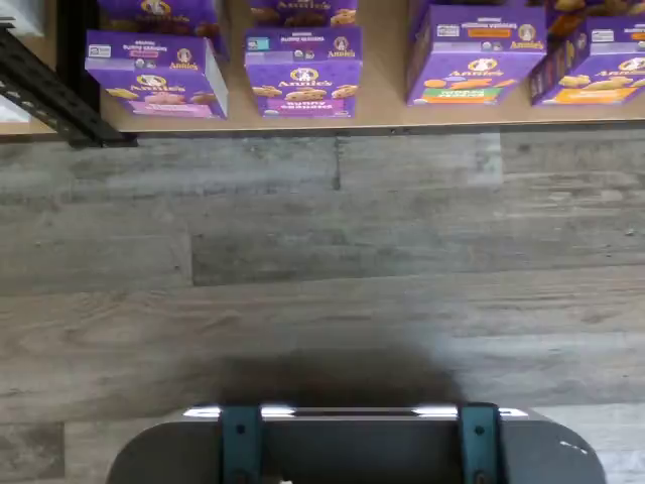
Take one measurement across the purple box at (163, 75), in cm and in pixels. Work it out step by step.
True size ≈ 17.2 cm
Opposite edges: (88, 70), (223, 79)
Size in the image = √((223 - 88)² + (79 - 70)²) = 135 px
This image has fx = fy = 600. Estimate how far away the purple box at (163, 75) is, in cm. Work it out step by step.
Depth = focal length · true size / size in the image = 600 · 17.2 / 135 = 76.4 cm
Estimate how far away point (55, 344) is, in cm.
94.2
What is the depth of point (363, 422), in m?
0.61
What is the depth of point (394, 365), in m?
0.95
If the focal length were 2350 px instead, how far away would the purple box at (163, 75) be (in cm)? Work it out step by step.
Depth = focal length · true size / size in the image = 2350 · 17.2 / 135 = 299.4 cm
